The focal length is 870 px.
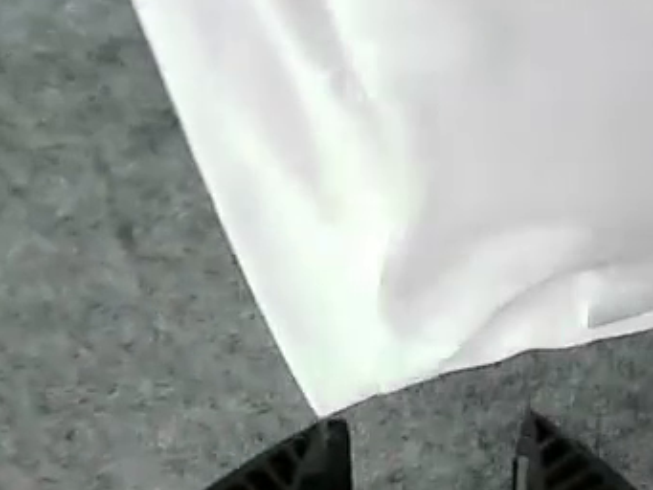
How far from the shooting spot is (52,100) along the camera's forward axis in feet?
0.52

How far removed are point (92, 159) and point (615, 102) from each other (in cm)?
9.5

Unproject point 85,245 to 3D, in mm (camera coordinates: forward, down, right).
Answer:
(171, 0, -46)

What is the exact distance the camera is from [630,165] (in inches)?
6.24

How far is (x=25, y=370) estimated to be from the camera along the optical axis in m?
0.18

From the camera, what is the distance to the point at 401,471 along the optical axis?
19.4 cm

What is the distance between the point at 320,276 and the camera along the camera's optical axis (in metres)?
0.17

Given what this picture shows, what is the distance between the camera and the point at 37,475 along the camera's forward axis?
19.2cm

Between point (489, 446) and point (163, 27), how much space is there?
110mm

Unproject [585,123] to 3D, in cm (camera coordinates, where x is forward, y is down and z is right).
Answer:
(15.6, -2.2, 4.7)

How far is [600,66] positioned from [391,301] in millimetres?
57

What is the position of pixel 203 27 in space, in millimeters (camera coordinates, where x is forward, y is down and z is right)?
(151, -36, -20)

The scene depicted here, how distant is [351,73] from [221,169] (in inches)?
1.18

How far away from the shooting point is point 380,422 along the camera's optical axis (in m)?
0.19

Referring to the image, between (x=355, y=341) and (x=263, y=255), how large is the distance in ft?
0.08

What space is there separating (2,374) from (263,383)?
0.05m

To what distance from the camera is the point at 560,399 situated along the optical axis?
7.21 inches

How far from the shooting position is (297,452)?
12.2cm
